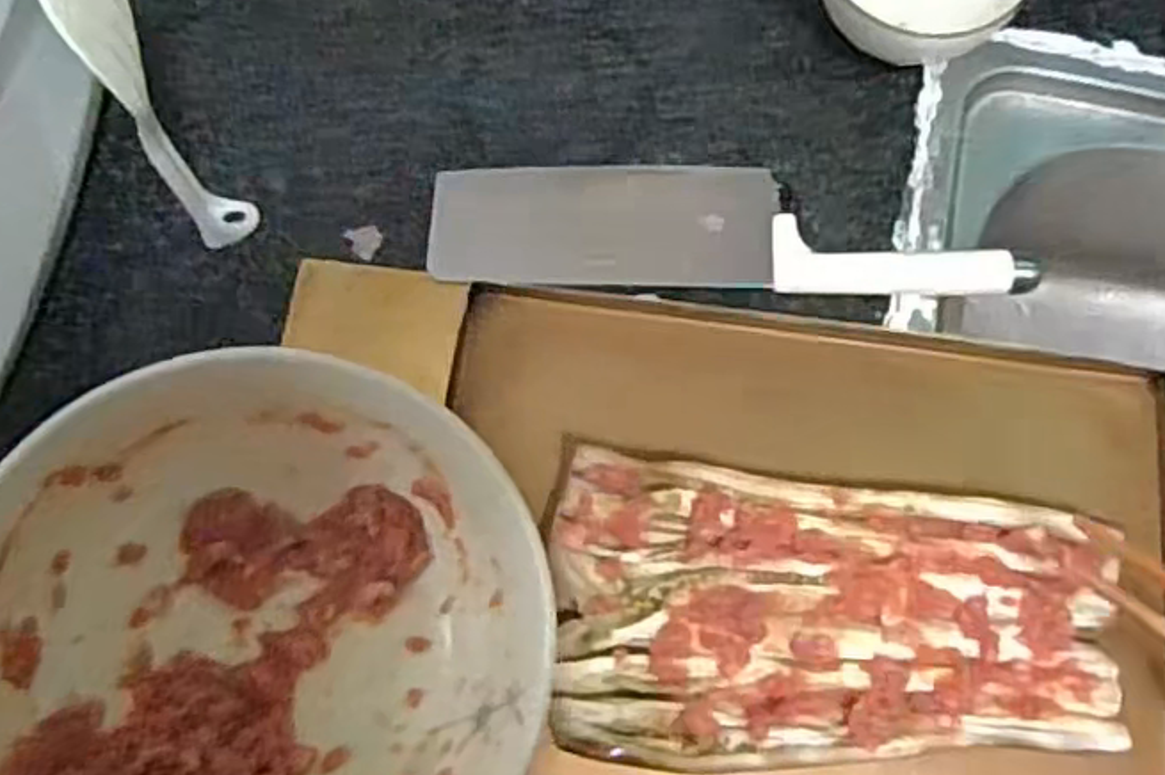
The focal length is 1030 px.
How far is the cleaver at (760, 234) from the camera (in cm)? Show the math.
Edges: (425, 254), (1038, 273)
True size: about 32.7 cm
Size in the image = sqrt((1038 - 425)^2 + (273 - 254)^2) = 613 px
Distance from the camera = focal length * true size / size in the image = 1030 * 32.7 / 613 = 54.9 cm
